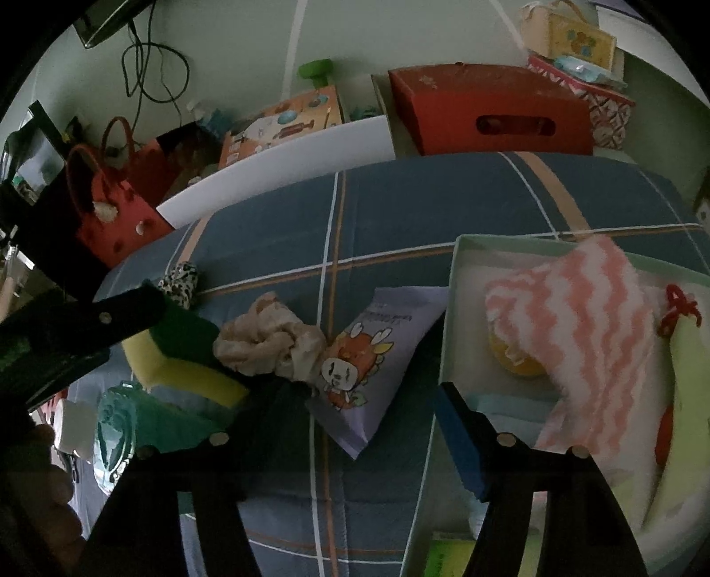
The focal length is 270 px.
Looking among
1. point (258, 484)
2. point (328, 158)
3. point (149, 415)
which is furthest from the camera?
point (328, 158)

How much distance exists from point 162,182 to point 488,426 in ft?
1.911

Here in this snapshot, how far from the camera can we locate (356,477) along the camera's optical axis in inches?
5.56

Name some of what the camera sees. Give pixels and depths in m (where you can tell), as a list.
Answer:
- pink scrunchie (271, 337): 0.161 m
- purple cartoon packet (360, 355): 0.139 m
- pink chevron cloth (577, 320): 0.075 m
- pale green tray (453, 311)

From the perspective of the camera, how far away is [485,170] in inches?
9.38

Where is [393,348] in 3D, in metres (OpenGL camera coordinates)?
(0.017, -0.017, -0.134)

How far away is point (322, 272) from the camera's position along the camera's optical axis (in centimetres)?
22.0

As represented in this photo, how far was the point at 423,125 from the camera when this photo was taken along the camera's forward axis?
312 millimetres

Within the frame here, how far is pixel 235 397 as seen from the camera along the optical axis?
170mm

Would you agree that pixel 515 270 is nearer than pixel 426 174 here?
Yes

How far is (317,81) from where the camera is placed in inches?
15.84

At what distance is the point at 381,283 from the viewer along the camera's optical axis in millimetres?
200

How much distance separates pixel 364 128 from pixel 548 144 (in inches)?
11.88

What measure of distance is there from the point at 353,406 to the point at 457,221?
0.171 meters

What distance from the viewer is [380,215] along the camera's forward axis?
236 mm

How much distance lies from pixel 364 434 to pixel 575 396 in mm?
95

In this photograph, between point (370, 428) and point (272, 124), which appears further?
point (272, 124)

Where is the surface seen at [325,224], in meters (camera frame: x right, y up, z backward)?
(-0.033, 0.084, -0.248)
